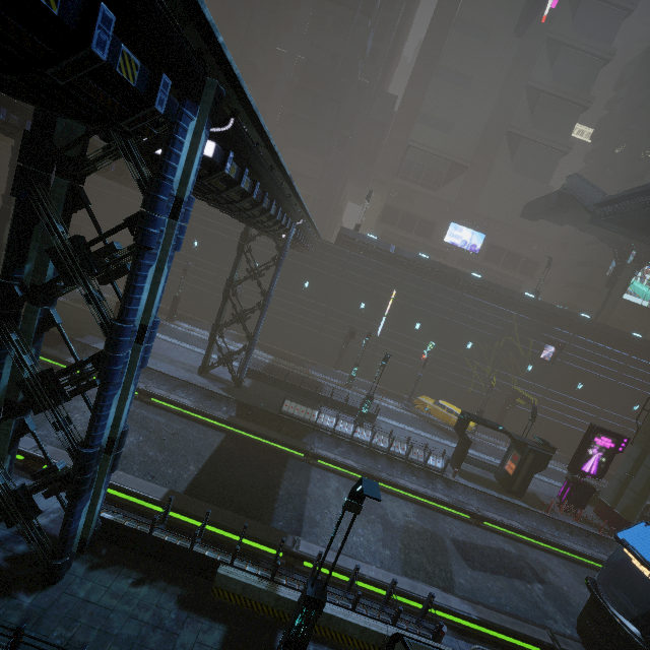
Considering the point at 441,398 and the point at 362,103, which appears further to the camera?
the point at 362,103

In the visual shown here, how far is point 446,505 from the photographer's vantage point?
60.3ft

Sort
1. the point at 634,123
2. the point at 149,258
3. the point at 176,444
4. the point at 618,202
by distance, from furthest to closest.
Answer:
1. the point at 634,123
2. the point at 618,202
3. the point at 176,444
4. the point at 149,258

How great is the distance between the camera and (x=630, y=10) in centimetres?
4153

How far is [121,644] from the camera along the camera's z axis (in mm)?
7172

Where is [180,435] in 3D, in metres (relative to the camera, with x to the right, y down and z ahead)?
(-7.37, 5.61, 16.55)

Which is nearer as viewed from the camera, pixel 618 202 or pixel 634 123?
pixel 618 202

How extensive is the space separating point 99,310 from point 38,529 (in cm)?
567

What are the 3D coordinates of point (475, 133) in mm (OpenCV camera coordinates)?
(20564, -26103, 44312)

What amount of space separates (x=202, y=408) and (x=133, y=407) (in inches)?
137

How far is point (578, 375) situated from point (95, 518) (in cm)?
4035

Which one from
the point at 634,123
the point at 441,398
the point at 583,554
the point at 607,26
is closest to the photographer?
the point at 583,554

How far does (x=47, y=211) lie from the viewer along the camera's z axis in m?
6.57

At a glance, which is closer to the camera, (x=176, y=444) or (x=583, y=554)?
(x=176, y=444)

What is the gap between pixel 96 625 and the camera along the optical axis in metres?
7.34

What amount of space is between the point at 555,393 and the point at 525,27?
4493 cm

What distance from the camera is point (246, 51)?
1629 inches

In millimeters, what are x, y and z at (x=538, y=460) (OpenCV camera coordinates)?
(13413, 8507, 20391)

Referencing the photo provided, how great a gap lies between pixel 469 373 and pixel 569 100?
132ft

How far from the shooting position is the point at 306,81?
1634 inches

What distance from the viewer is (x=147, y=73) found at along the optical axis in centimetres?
499

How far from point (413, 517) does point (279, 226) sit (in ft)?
55.3

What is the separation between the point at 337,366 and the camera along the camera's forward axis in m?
33.6
